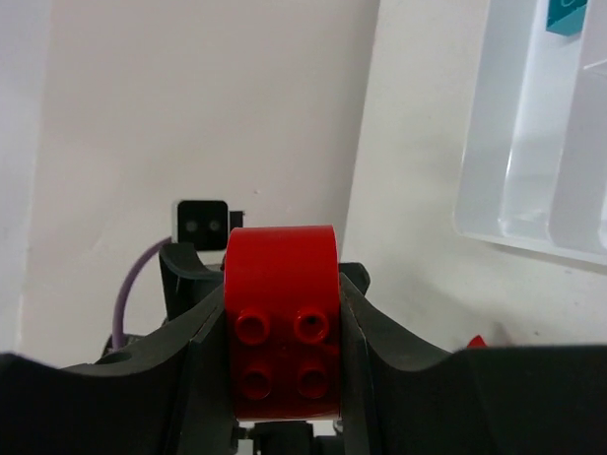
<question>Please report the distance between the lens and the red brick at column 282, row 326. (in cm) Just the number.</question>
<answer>10.7</answer>
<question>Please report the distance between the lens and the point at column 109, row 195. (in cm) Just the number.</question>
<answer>68.7</answer>
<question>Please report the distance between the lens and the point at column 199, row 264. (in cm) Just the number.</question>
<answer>25.0</answer>
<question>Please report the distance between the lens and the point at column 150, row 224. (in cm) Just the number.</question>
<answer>70.8</answer>
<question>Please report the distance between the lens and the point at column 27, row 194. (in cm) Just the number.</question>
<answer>67.8</answer>
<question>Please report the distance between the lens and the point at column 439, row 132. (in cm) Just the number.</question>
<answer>42.7</answer>
